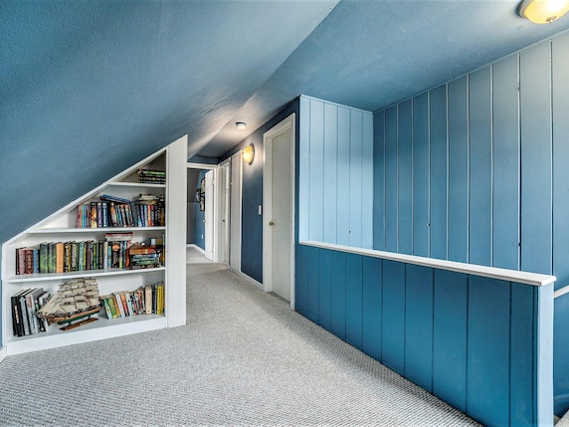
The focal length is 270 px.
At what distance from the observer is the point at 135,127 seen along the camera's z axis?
1.40 meters

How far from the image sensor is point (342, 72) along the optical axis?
2.21m

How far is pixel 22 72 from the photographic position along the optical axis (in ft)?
1.88

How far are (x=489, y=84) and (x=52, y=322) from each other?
386 cm

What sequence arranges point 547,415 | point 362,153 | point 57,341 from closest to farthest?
point 547,415 → point 57,341 → point 362,153

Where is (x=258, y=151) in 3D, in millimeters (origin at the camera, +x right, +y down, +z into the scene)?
(-357, -857, 3747)

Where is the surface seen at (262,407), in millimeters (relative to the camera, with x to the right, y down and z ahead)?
(-109, 975, 1357)

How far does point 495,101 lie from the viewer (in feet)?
6.55

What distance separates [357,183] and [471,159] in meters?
1.11

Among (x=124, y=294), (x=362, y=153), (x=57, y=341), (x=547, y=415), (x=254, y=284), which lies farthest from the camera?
(x=254, y=284)

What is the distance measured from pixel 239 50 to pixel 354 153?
77.1 inches

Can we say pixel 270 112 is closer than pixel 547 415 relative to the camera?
No

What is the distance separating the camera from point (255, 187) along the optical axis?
387 cm

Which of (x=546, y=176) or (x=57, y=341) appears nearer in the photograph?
(x=546, y=176)

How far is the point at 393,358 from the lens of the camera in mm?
1681

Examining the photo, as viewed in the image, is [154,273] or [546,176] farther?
[154,273]

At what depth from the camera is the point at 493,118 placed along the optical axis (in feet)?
6.59

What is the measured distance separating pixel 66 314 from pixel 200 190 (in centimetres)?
548

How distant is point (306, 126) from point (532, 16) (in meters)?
1.76

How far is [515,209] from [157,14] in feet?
7.76

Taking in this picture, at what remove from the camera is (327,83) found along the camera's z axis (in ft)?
7.93

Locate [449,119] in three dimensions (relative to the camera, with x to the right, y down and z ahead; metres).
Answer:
(1.46, -0.83, 2.32)

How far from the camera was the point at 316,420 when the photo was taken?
1261 mm
